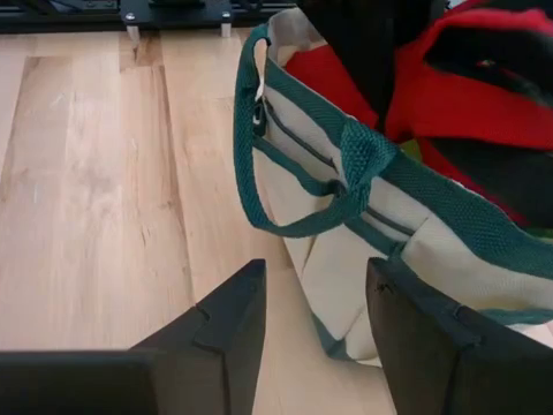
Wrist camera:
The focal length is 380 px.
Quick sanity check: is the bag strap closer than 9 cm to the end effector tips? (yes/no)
Yes
